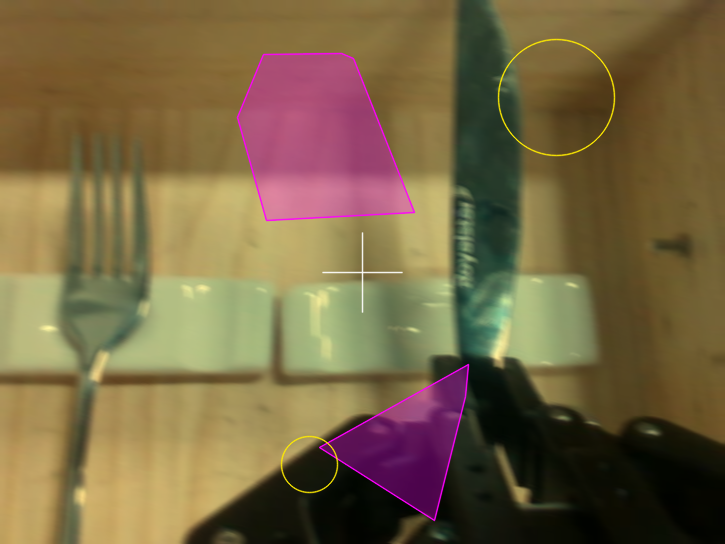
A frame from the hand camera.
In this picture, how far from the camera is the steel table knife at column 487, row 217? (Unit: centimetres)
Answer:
17.2 cm
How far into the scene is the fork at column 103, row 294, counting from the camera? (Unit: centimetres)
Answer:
23.3 cm
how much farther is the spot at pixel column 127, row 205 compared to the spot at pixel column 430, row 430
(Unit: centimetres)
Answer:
11.9 cm
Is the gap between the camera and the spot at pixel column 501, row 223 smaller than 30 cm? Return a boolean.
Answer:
True
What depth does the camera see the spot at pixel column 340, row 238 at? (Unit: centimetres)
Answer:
26.0 cm
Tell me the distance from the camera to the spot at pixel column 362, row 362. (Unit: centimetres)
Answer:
24.0 cm
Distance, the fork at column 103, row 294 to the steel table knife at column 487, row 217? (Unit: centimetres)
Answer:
13.6 cm
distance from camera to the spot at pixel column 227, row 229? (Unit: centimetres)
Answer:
25.7 cm
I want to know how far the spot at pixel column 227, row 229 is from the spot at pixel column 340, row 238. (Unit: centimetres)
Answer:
4.3 cm
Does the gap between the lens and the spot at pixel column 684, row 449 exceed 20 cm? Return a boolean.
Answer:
False
